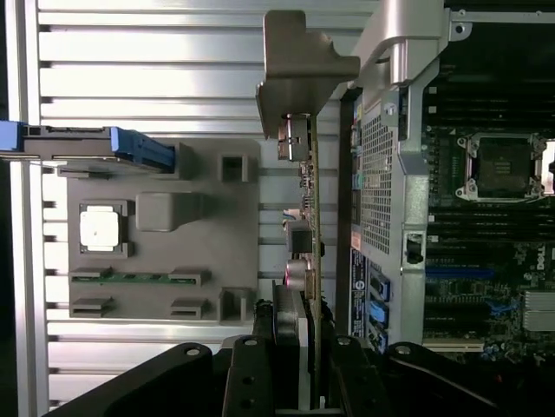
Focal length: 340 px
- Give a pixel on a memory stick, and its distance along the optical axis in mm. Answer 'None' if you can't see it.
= (138, 276), 380 millimetres
